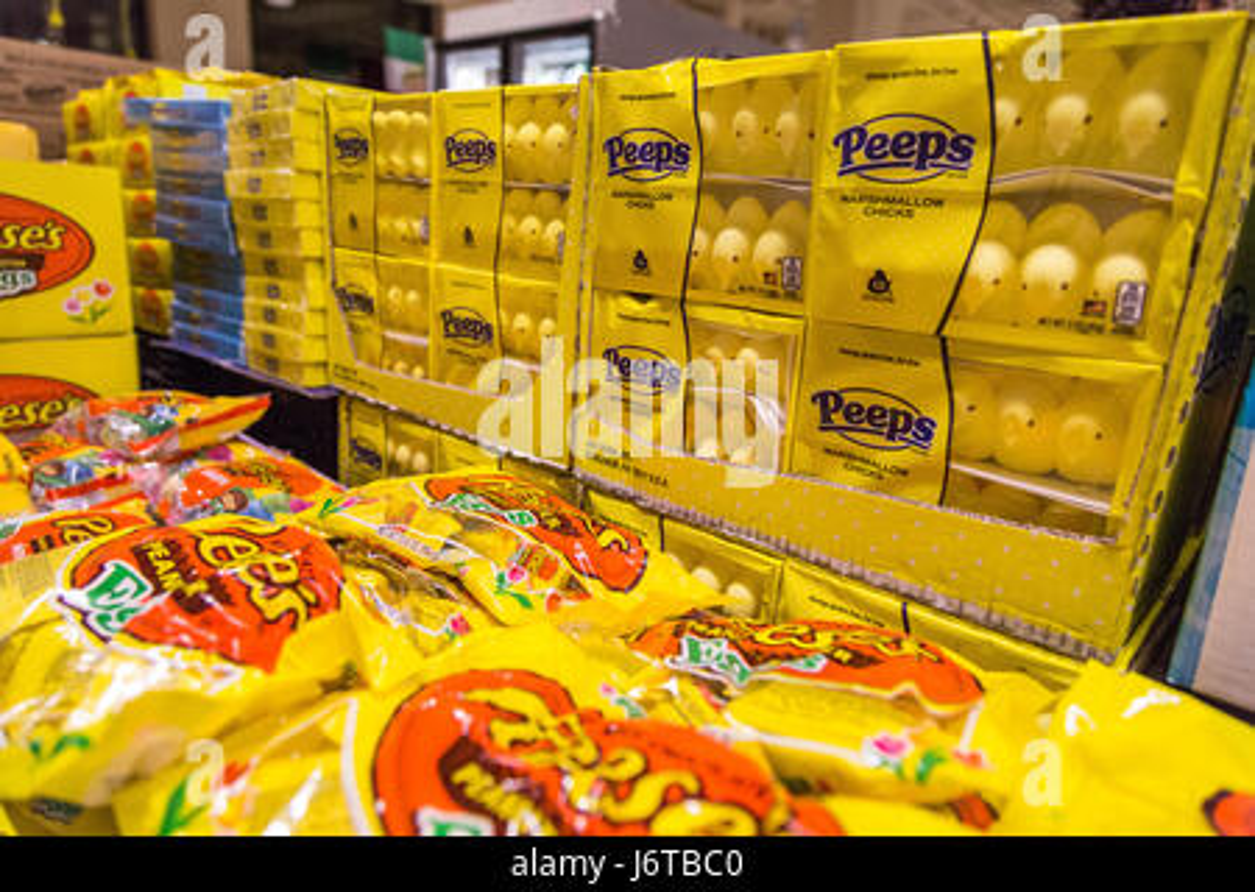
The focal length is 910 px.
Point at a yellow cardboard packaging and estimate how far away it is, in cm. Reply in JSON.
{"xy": [757, 179], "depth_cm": 42.0}
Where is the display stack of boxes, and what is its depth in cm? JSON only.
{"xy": [455, 260], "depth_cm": 57.4}
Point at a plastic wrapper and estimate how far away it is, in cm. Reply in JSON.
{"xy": [469, 759], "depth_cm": 29.4}
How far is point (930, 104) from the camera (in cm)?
35.6
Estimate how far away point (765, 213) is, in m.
0.43
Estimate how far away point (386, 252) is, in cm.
62.8
